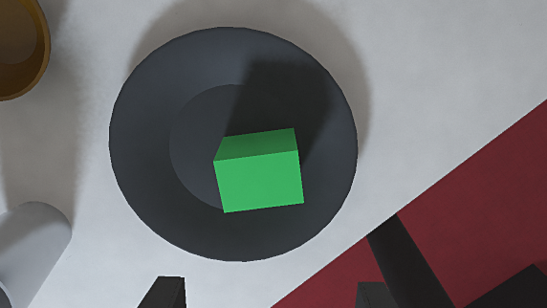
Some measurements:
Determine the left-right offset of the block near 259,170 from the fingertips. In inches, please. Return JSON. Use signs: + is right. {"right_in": -0.4}
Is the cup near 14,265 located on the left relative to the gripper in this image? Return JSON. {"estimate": true}
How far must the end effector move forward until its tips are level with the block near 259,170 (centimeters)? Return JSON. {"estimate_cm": 11.3}
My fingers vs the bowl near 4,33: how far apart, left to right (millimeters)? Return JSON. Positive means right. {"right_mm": -203}
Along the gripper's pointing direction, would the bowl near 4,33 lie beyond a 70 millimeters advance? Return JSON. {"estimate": true}
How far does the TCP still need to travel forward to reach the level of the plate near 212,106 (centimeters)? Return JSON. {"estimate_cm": 17.0}
